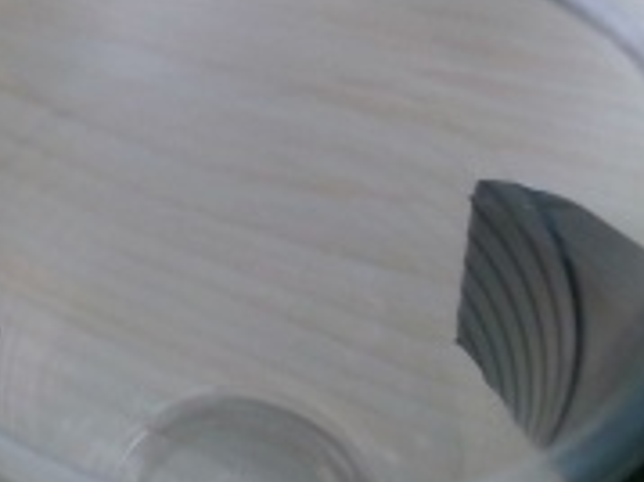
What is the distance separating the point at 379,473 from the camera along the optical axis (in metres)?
0.12

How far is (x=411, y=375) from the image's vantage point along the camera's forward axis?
14.3cm

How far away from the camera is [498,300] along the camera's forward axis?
11.3 cm

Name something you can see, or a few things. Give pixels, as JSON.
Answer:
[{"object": "single clear plastic cup", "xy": [278, 275]}]

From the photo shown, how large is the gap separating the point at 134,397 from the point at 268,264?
3.9cm

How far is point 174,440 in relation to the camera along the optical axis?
0.13 meters

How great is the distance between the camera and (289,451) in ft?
0.42

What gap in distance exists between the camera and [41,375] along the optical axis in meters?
0.14

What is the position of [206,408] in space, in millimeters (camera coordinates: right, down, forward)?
(-20, 29, 138)

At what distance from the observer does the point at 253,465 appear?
127mm

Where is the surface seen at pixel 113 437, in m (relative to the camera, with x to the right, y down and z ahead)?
(-0.035, 0.033, 0.129)

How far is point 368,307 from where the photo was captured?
0.500 feet
